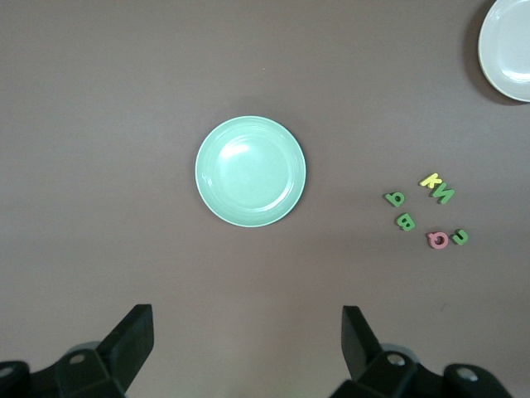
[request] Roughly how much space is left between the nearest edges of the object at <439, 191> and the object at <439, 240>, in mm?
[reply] 56
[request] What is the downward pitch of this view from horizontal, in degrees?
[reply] 82
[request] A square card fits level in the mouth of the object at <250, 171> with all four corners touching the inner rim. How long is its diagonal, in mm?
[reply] 188
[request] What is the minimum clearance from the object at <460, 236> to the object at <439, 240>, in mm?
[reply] 9
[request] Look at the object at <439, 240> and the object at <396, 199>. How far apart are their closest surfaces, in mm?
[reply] 79
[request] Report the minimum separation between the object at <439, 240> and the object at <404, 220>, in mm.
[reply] 30
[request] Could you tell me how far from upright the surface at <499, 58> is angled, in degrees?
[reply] 79
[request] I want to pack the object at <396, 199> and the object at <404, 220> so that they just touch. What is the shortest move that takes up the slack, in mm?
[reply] 17
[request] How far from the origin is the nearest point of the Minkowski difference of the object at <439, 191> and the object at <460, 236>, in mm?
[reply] 58
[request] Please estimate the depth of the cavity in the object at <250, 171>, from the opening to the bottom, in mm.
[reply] 20
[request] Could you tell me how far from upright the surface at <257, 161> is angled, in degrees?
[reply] 89
